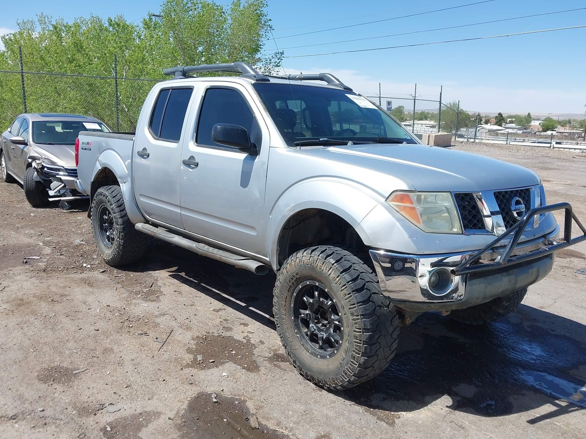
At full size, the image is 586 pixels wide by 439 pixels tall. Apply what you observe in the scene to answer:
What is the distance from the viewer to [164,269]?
19.7 ft

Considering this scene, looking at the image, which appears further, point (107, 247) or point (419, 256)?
point (107, 247)

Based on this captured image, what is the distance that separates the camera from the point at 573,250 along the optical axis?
23.6ft

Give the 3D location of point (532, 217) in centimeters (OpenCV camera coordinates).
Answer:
(151, -1, 318)

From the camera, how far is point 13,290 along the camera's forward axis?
5015 mm

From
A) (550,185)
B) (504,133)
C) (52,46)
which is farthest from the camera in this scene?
(504,133)

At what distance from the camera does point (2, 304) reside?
4647 mm

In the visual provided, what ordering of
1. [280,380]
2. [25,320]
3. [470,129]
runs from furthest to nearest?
[470,129]
[25,320]
[280,380]

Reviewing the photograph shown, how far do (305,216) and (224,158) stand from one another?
3.11 feet

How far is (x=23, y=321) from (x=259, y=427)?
2506 mm

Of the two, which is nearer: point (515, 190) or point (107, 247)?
point (515, 190)

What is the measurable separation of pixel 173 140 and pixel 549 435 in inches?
151

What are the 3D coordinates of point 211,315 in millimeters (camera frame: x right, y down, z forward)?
(-761, 897, 4687)

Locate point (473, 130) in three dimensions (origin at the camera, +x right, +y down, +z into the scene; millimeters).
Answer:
(16451, -8072, 45896)

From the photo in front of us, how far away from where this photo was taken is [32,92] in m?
23.4

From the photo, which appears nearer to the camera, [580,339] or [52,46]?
[580,339]

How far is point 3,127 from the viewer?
32656 millimetres

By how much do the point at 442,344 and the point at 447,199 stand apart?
169 centimetres

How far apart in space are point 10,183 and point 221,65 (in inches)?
359

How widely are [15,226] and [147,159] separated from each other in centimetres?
387

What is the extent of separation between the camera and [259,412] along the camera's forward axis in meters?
3.17

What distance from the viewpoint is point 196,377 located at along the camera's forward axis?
11.7ft

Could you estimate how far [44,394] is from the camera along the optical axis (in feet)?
10.7
